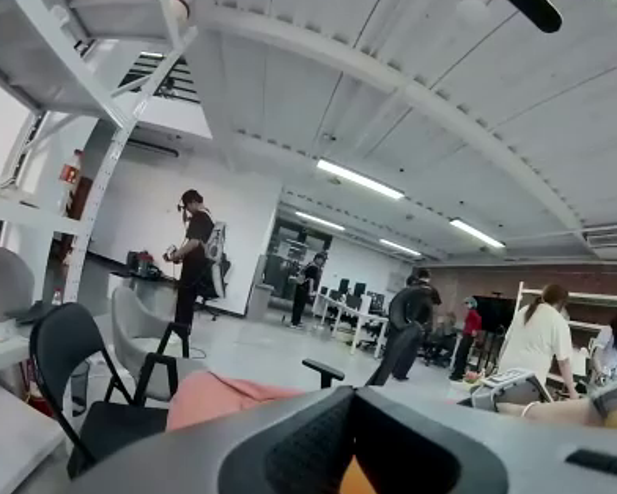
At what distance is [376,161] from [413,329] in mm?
2926

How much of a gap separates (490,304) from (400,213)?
250.4cm

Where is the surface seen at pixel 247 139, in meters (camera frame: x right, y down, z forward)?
(-0.952, -1.650, 3.560)

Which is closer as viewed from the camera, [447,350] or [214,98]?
[214,98]

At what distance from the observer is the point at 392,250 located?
4976mm

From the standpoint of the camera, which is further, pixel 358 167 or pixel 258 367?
pixel 358 167

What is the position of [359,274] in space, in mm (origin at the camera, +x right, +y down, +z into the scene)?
(1074, 578, 4904)

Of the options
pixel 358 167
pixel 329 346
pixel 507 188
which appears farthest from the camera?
pixel 329 346

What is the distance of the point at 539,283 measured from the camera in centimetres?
301.9

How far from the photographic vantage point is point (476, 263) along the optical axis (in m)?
4.317

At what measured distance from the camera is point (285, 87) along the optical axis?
2321 mm

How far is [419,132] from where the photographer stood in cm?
228.6

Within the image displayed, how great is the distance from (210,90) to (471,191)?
353.3 cm

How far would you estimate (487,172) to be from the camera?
2.364m

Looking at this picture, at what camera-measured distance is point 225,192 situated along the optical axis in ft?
14.264

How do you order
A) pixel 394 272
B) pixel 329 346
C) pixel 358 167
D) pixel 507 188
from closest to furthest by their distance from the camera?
1. pixel 507 188
2. pixel 358 167
3. pixel 329 346
4. pixel 394 272

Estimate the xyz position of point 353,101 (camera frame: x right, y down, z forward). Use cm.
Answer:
(40.8, -149.6, 222.5)

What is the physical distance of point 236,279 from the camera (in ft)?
14.495

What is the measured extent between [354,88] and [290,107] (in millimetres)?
868

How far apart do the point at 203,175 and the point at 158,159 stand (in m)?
0.930

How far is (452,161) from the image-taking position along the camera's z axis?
2488mm

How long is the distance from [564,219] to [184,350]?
4.235 metres
